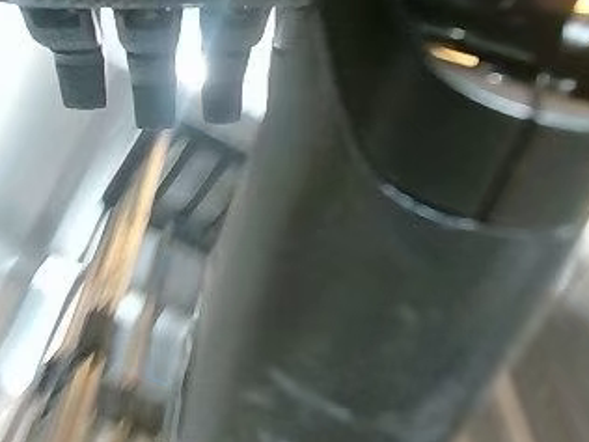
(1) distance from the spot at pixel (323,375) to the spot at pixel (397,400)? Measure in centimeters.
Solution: 0.9 cm.
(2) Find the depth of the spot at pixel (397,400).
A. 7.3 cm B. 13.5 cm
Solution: A
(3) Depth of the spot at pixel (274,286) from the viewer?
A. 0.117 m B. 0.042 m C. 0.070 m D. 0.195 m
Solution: C
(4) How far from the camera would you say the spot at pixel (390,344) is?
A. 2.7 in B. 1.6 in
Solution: A
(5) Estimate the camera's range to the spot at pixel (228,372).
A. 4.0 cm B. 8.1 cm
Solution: B
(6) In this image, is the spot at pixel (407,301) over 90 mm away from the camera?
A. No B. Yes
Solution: A
